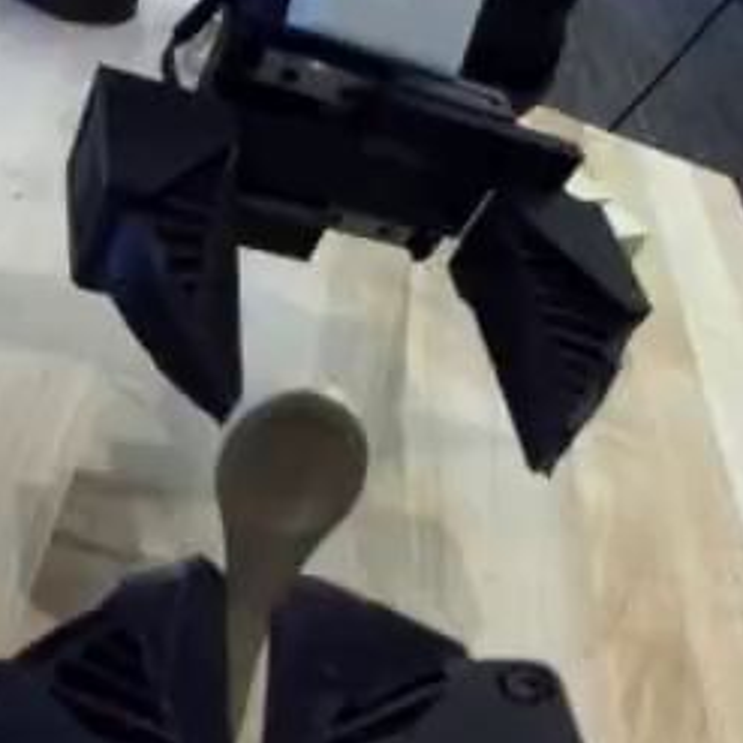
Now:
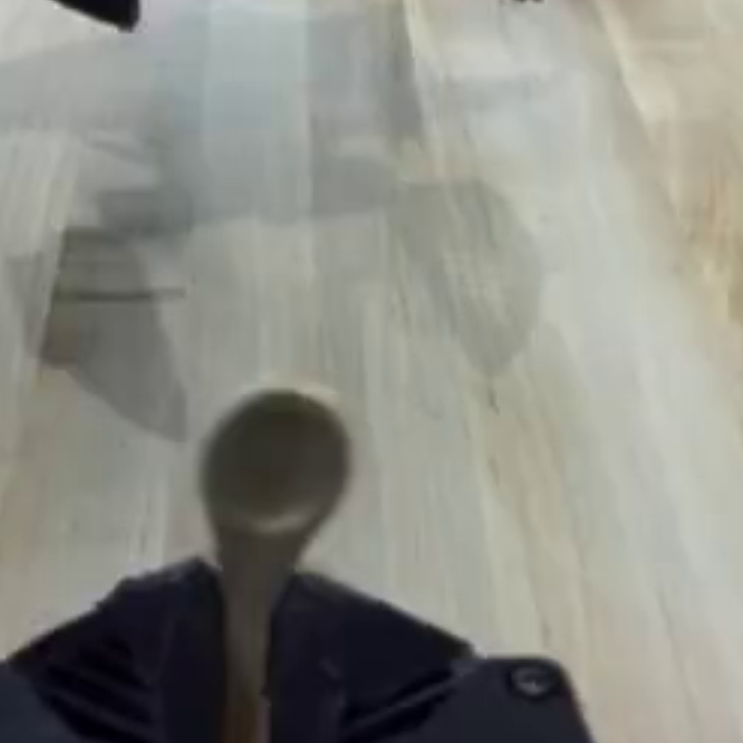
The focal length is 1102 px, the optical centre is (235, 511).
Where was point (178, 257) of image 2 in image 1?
[170, 525]
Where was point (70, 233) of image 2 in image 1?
[79, 473]
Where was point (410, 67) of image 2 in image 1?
[402, 389]
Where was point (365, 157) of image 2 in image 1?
hidden
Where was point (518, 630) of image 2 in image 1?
out of view
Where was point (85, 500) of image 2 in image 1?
out of view
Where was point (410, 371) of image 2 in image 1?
hidden
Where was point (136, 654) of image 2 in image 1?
on the gripper
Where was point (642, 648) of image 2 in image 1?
out of view
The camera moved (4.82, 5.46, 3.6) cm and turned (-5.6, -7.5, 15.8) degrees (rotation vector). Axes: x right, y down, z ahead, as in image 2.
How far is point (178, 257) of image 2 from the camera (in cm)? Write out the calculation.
Same point in image 1: (170, 525)
Lens distortion: small
With the camera's turn undone = (170, 525) rotated by (5.6, 7.5, -15.8) degrees = (304, 416)
Disparity in y = 416 - 257 = 159 px
Pixels from centre = 416 - 511 = -95 px
Depth = (focal length * move down - pixels from centre * move ahead) / disparity = (1102 * 5.46 - (-95) * 3.6) / 159 = (6016.92 - (-342)) / 159 = 6358.92 / 159 = 40.0 cm
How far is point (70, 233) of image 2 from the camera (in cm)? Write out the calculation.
Same point in image 1: (79, 473)
Lens distortion: small
With the camera's turn undone = (79, 473) rotated by (5.6, 7.5, -15.8) degrees = (203, 391)
Disparity in y = 391 - 233 = 158 px
Pixels from centre = 391 - 511 = -120 px
Depth = (focal length * move down - pixels from centre * move ahead) / disparity = (1102 * 5.46 - (-120) * 3.6) / 158 = (6016.92 - (-432)) / 158 = 6448.92 / 158 = 40.8 cm
